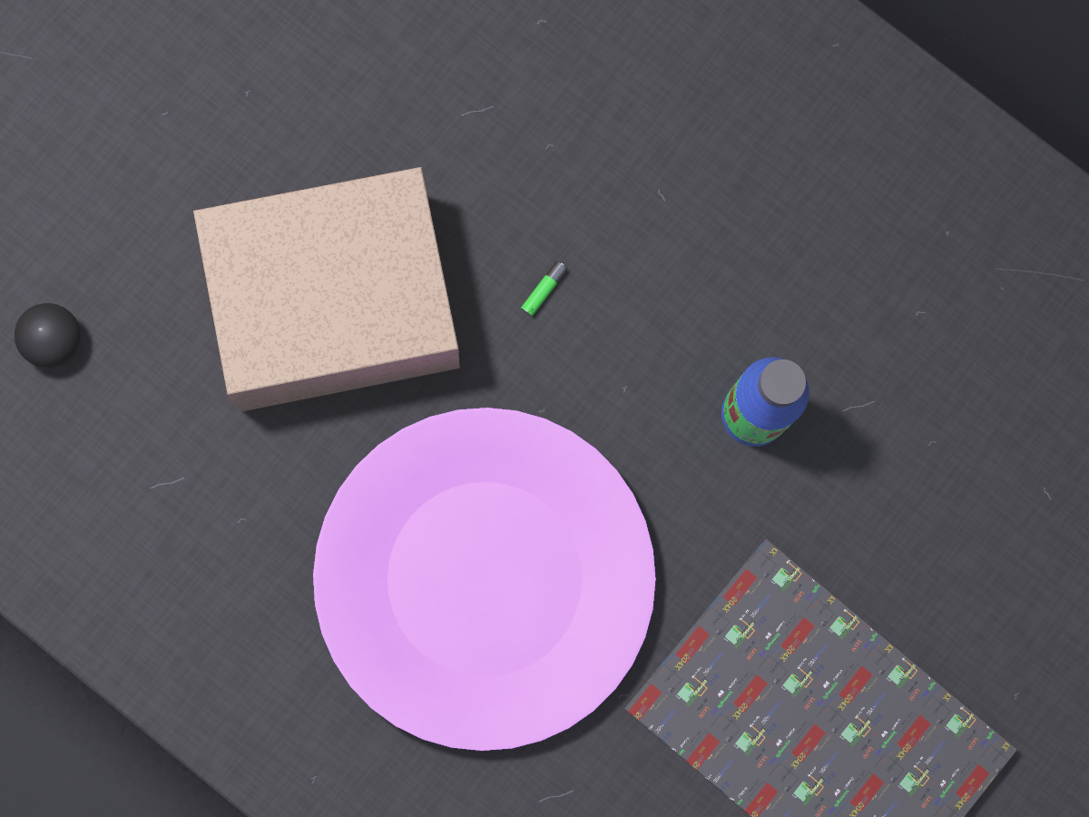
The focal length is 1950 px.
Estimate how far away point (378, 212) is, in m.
1.360
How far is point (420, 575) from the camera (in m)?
1.396
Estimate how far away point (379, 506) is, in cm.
139.6
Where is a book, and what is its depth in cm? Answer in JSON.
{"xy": [813, 708], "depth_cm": 138.2}
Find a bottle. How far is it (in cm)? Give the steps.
Pixel: (765, 401)
Opposite edges: (741, 377), (789, 425)
Span in pixels = sqrt((789 - 741)^2 + (425 - 377)^2) = 68 px
True span: about 4.6 cm
Depth = focal length * true span / span in pixels = 1950 * 4.6 / 68 = 131.9 cm
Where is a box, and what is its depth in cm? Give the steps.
Pixel: (327, 290)
Opposite edges: (212, 312), (441, 268)
Span in pixels = sqrt((441 - 212)^2 + (312 - 268)^2) = 233 px
True span: about 16.1 cm
Depth = focal length * true span / span in pixels = 1950 * 16.1 / 233 = 134.7 cm
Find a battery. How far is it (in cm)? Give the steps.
Pixel: (544, 289)
Opposite edges: (525, 313), (562, 264)
Span in pixels = sqrt((562 - 525)^2 + (313 - 264)^2) = 61 px
True span: about 4.6 cm
Depth = focal length * true span / span in pixels = 1950 * 4.6 / 61 = 147.0 cm
